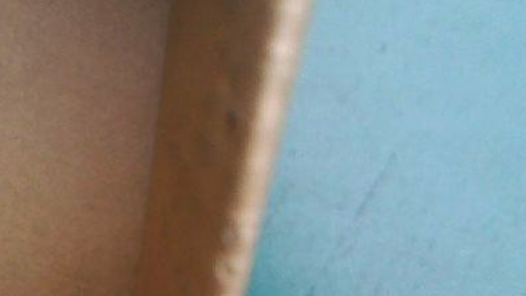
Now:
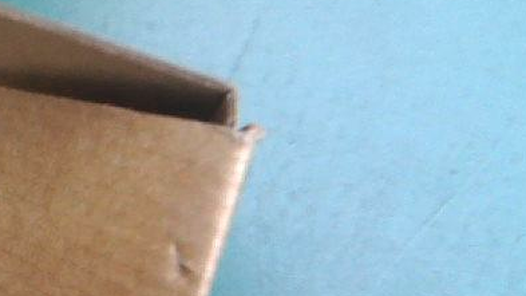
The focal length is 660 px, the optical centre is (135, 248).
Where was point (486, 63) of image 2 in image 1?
out of view
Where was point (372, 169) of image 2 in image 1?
[521, 293]
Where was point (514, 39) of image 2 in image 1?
out of view
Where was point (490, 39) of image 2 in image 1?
out of view
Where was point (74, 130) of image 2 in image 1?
moved
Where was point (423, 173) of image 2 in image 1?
out of view
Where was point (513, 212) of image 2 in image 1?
out of view
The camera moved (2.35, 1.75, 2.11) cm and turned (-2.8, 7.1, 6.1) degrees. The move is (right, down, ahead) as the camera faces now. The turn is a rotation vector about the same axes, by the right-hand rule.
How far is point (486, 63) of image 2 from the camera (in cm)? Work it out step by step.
In image 1: out of view, so can't triangulate
Estimated depth ~ 21.6 cm
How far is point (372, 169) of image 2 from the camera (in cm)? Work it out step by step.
In image 1: (521, 293)
Lens distortion: small
Without the rotation = (521, 293) rotated by (2.8, -7.1, -6.1) degrees = (419, 224)
Disparity in y = 224 - 169 = 55 px
Pixels from centre = 224 - 248 = -24 px
Depth = (focal length * move down - pixels from centre * move ahead) / disparity = (660 * 1.75 - (-24) * 2.11) / 55 = (1155 - (-50.64)) / 55 = 1205.64 / 55 = 21.9 cm
